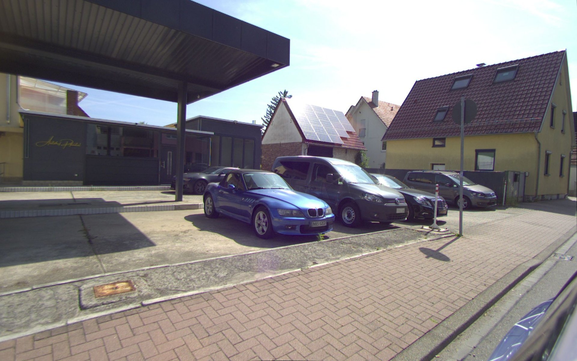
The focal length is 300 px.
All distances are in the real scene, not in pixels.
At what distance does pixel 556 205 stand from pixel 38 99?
28.0m

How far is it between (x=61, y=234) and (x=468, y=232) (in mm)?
8881

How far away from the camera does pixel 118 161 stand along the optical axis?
556 inches

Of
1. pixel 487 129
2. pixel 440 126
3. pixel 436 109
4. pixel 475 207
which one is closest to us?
pixel 475 207

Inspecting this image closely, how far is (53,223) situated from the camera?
6131 millimetres

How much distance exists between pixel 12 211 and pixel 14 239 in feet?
7.77

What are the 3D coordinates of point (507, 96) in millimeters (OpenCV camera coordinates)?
(13910, -4862, 18663)

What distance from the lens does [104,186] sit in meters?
13.1

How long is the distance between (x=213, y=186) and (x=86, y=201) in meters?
5.79

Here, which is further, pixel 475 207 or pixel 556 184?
pixel 556 184

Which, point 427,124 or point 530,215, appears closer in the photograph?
point 530,215

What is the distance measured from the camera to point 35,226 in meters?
5.60

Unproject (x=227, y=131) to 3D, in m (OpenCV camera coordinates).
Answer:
(-3.68, -2.83, 19.03)

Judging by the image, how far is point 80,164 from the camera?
1314cm

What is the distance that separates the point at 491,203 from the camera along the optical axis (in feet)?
42.6

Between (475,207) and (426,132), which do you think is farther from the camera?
(426,132)

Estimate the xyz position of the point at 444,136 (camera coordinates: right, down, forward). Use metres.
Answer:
(10.51, -2.57, 19.58)

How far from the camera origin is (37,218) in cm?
656

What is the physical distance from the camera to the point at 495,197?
14.3 metres

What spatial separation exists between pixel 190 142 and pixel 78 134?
5.69 meters

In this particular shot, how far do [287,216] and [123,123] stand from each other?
39.6ft

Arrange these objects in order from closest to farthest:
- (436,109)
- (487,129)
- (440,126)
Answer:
(487,129), (440,126), (436,109)

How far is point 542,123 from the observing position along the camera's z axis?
53.2 feet
